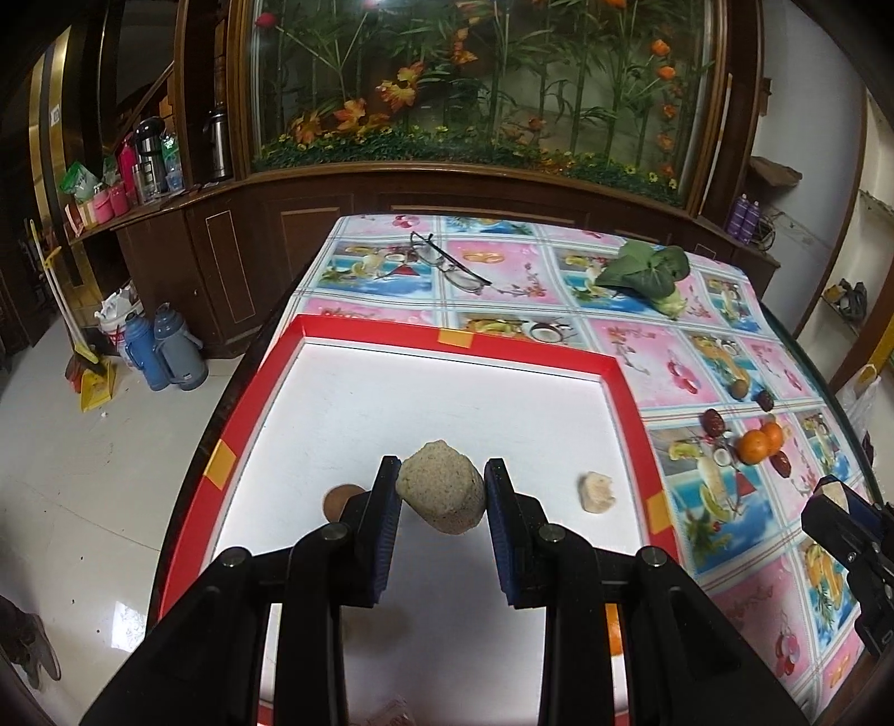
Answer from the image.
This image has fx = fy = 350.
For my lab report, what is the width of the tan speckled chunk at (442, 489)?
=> 3.0 cm.
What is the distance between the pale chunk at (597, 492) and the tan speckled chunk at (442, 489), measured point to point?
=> 12.0 cm.
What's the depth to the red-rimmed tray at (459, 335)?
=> 24.3 cm.
